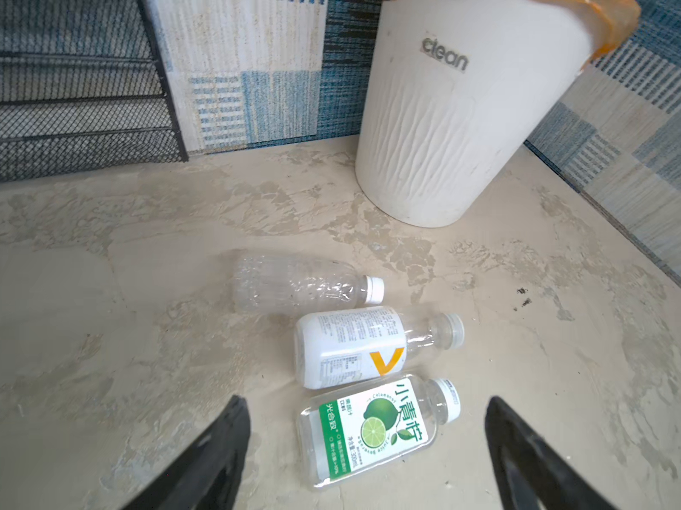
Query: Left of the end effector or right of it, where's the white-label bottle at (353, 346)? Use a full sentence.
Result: The side of the gripper that the white-label bottle at (353, 346) is on is the left.
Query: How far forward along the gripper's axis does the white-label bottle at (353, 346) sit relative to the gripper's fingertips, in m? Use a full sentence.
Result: Counting only the direction the gripper points, the white-label bottle at (353, 346) is ahead of the jaw tips by 0.134 m.
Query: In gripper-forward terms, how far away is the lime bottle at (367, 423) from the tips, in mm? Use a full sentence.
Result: In the gripper's forward direction, the gap from the tips to the lime bottle at (367, 423) measures 98 mm.
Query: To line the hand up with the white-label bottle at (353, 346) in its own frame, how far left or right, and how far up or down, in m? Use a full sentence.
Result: The sideways and vertical offset from the gripper's axis to the white-label bottle at (353, 346) is 0.015 m to the left and 0.106 m down.
